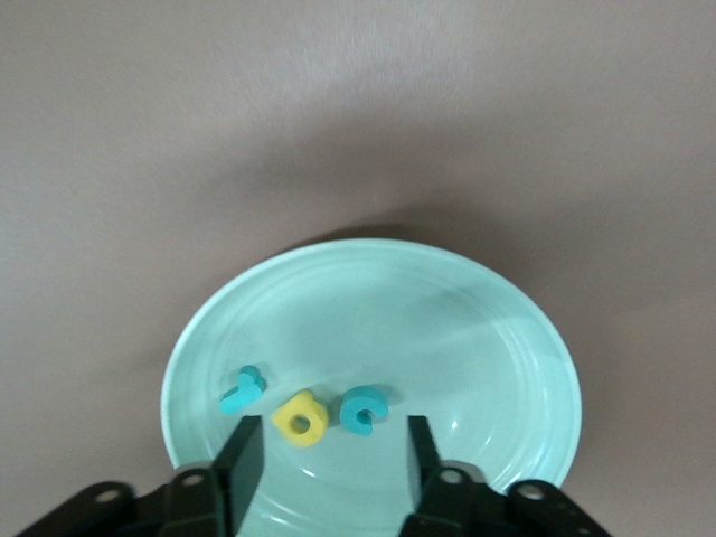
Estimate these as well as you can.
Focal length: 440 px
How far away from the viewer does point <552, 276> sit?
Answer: ~20.2 cm
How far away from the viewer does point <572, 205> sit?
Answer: ~19.0 cm
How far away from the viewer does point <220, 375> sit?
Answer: ~20.7 cm
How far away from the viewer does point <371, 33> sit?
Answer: ~16.7 cm
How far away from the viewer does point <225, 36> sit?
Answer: ~16.9 cm
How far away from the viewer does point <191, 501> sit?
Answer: ~10.3 cm
